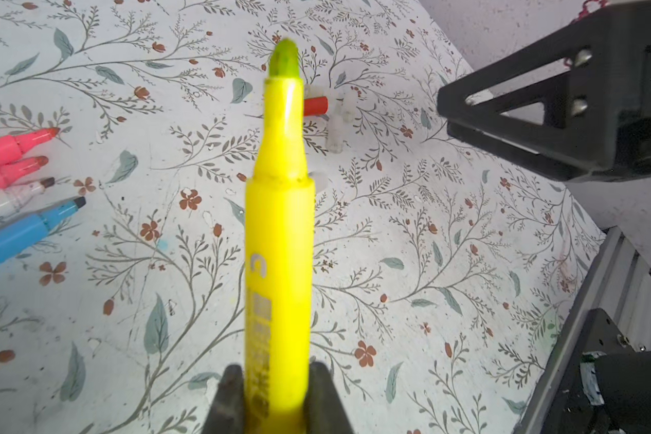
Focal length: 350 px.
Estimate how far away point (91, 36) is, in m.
0.282
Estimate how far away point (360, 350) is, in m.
0.259
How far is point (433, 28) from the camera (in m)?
0.578
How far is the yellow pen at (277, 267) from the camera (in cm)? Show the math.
Real size: about 1.3 cm
Endpoints: (245, 267), (312, 269)
Apparent size = sqrt((312 - 245)^2 + (269 - 267)^2) = 67 px
Distance from the camera = focal length * real size / apparent size = 350 * 1.3 / 67 = 6.8 cm
